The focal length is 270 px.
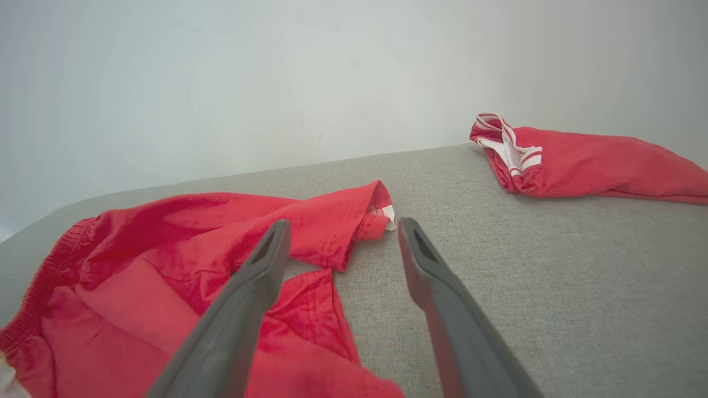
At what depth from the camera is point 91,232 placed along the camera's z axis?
0.247 meters

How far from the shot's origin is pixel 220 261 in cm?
20.6

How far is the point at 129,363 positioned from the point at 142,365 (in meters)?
0.012

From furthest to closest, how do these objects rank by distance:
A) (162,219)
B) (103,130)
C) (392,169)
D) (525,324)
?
(103,130)
(392,169)
(162,219)
(525,324)

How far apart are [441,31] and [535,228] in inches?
17.42

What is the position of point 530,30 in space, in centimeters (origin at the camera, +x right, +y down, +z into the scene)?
(32.5, -35.1, 48.7)

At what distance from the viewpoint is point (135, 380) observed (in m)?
0.169

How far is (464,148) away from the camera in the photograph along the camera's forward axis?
42.3 cm

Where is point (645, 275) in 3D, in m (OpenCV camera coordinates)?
(0.207, 0.039, 0.184)

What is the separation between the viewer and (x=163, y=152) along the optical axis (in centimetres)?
64.4

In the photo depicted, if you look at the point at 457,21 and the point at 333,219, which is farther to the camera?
the point at 457,21

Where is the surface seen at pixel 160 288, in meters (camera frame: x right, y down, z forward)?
(-0.145, 0.051, 0.201)

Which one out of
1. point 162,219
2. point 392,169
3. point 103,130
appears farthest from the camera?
point 103,130

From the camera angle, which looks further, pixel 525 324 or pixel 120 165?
pixel 120 165

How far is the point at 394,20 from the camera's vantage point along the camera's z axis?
0.493 m

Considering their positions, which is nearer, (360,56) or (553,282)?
(553,282)

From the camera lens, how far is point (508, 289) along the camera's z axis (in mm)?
191

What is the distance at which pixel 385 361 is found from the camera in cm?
16.4

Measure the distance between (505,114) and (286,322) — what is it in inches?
23.65

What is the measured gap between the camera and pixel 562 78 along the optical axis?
1.717 feet

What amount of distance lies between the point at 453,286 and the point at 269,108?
60.9 centimetres

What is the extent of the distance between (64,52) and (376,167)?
28.24 inches

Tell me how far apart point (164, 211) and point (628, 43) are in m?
0.803
